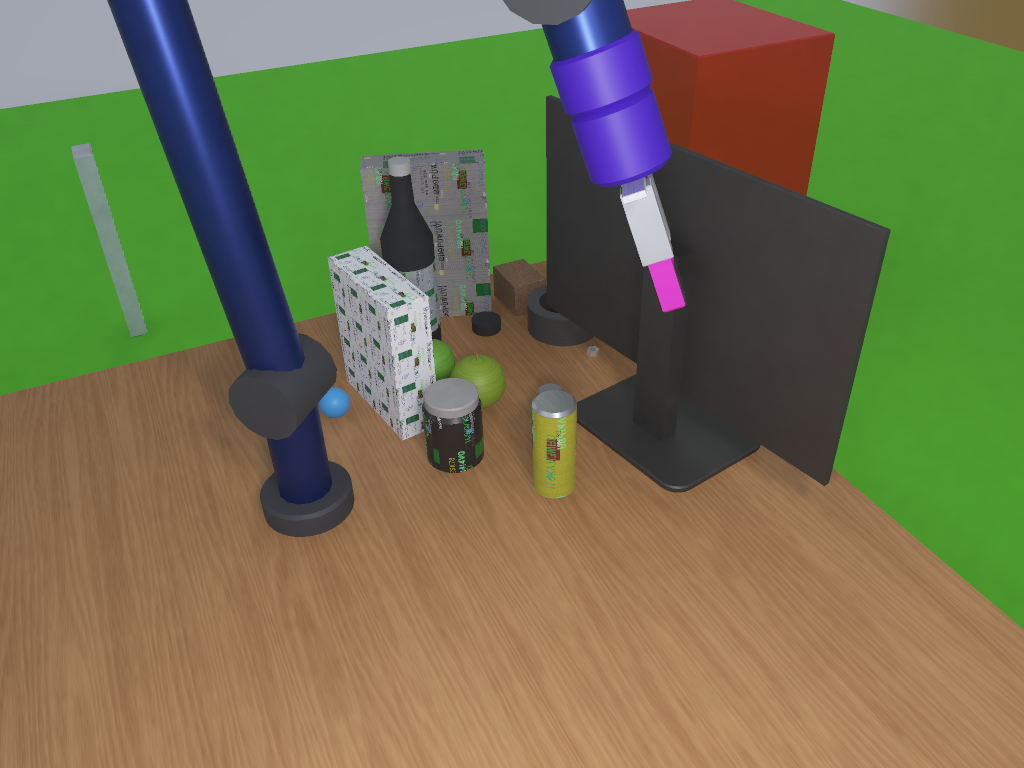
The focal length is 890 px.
Q1. nearer the camera? the ball at pixel [334, 403] or the can at pixel [554, 443]
A1. can

Q2. The spot at [494, 298] from the can at pixel [554, 443], distance? (in m) Digits only.
A2. 0.51

Q3. how far away is the spot at [259, 579] from the camera in this shot
(in m) Digits only.
A3. 1.01

Q4. Estimate depth: the spot at [541, 483]. (in m) Digits only.
A4. 1.09

Q5. Which one is deeper in the image, the spot at [85, 223] or the box at pixel [516, 284]?
A5. spot at [85, 223]

Q6. depth from camera for the spot at [494, 298]
(in m) Digits only.
A6. 1.51

Q7. Which is nearer to the camera, would you say: the spot at [463, 384] or the spot at [966, 237]?
A7. spot at [463, 384]

